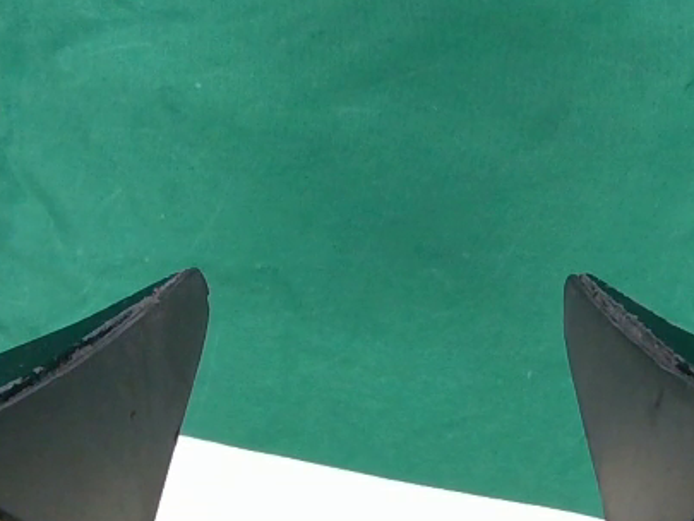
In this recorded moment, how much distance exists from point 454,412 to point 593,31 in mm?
181

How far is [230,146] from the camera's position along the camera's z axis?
276 millimetres

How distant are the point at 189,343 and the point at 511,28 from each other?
0.583 ft

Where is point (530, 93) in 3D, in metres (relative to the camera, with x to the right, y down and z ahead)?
(0.073, -0.066, 0.259)

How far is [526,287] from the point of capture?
11.49 inches

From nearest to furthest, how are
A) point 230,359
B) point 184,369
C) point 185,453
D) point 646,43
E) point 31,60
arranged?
point 184,369 < point 646,43 < point 31,60 < point 230,359 < point 185,453

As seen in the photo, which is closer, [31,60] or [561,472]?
[31,60]

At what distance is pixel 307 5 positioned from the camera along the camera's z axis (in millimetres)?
252

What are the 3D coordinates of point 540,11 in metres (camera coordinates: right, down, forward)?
(0.074, -0.095, 0.246)

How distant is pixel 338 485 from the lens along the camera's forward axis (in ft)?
1.121

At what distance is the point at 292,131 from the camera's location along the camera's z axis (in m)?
0.272

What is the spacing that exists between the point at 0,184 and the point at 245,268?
0.106 meters

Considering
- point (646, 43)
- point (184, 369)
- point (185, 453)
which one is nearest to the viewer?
point (184, 369)

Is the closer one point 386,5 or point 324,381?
point 386,5

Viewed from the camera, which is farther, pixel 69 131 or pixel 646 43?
pixel 69 131

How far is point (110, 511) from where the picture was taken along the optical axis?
109 millimetres

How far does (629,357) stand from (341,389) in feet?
0.735

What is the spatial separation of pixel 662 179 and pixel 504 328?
0.308ft

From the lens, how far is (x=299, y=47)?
0.848 ft

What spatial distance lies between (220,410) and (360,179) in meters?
0.131

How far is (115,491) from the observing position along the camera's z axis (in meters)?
0.111

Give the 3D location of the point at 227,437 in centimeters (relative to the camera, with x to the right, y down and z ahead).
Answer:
(-5.6, 8.4, 33.4)

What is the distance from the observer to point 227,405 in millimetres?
326
